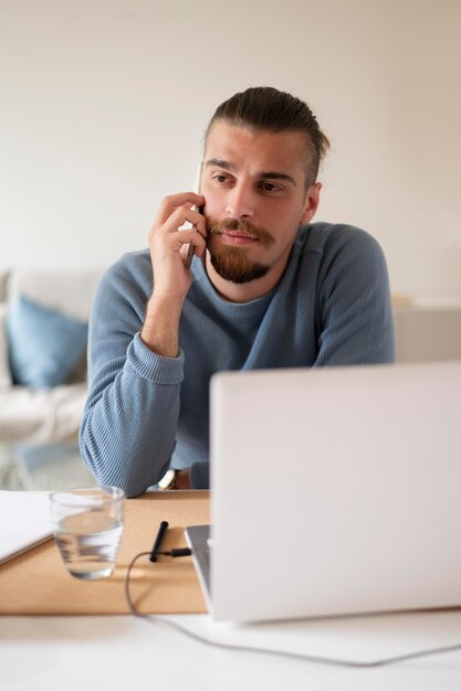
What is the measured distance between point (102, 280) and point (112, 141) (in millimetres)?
2304

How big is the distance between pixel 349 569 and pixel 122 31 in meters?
3.41

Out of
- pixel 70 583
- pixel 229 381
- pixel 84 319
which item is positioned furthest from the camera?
pixel 84 319

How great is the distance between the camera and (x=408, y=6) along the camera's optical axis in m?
3.69

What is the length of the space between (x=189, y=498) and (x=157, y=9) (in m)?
3.00

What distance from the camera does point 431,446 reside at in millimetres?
758

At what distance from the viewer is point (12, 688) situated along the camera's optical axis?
2.30 ft

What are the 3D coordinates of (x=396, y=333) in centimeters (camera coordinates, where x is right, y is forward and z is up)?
(72, 357, 5)

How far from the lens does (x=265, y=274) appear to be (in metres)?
1.69

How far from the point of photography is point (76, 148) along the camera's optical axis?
3.82 meters

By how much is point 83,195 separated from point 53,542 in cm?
300

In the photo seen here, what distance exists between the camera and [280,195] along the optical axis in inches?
65.7

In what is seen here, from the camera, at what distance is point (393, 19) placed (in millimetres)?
3703

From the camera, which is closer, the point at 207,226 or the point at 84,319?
the point at 207,226

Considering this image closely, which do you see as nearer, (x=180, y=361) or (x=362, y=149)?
(x=180, y=361)

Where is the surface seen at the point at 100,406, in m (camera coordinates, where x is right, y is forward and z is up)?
(-0.23, 1.47, -0.11)

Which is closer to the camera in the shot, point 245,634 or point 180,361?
point 245,634

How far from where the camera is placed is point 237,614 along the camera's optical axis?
0.79 metres

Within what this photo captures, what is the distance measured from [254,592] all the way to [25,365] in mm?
2891

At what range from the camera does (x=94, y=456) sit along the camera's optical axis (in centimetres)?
144

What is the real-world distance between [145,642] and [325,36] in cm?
341

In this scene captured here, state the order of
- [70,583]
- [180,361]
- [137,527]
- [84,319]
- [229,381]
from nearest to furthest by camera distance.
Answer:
[229,381] → [70,583] → [137,527] → [180,361] → [84,319]

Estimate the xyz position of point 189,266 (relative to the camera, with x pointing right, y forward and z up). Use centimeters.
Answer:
(-8, 164, 16)
